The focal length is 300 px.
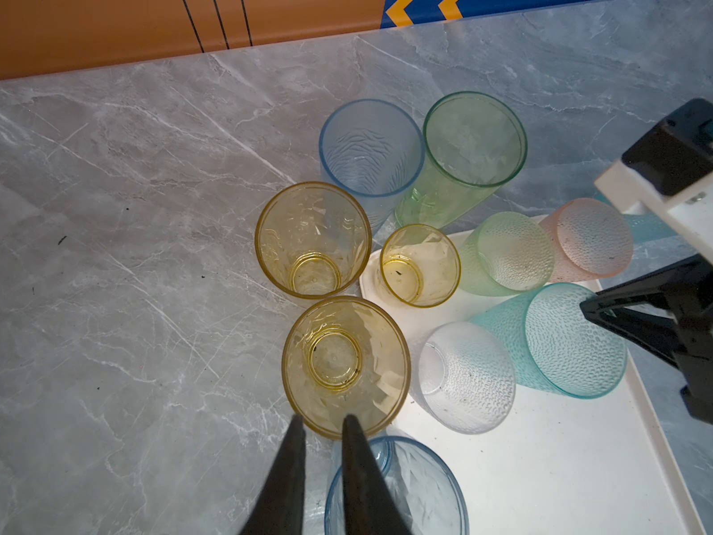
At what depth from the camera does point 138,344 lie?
11.94 inches

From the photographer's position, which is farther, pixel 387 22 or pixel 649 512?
pixel 387 22

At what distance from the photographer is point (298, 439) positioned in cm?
8.1

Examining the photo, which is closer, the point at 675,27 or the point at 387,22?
the point at 387,22

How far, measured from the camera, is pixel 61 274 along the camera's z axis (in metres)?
0.308

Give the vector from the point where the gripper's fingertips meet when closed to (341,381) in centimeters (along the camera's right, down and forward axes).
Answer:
(-0.7, 6.3, 22.5)

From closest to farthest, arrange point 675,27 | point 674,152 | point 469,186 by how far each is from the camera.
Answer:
point 674,152 < point 469,186 < point 675,27

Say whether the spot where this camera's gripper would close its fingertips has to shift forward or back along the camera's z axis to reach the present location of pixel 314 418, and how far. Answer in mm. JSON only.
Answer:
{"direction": "forward", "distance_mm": 94}

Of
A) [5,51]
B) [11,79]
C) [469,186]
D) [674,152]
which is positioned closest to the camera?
[674,152]

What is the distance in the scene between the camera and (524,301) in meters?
0.247

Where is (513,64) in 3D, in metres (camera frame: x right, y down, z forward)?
(0.225, -0.277, 0.460)

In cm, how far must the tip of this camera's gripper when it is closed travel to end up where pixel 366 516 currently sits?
3.6

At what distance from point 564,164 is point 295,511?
0.495 m

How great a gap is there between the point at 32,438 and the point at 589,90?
79.1 centimetres

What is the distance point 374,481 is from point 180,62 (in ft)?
1.698

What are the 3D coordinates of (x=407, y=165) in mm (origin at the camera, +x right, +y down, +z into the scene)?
(42, -82, 263)

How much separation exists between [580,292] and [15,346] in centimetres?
54.2

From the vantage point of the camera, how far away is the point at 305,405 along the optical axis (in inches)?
7.51

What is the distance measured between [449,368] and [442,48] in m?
0.433

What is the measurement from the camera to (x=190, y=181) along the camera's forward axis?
0.354m

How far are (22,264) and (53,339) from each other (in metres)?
0.095

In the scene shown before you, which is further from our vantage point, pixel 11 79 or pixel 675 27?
pixel 675 27

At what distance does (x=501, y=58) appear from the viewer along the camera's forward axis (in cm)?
46.1

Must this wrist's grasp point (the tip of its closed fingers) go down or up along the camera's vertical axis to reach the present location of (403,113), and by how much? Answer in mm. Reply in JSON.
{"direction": "up", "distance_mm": 165}

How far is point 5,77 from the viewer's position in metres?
0.370

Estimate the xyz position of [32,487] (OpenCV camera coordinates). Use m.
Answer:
(-0.315, 0.200, 0.261)

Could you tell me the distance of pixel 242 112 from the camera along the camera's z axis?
15.21 inches
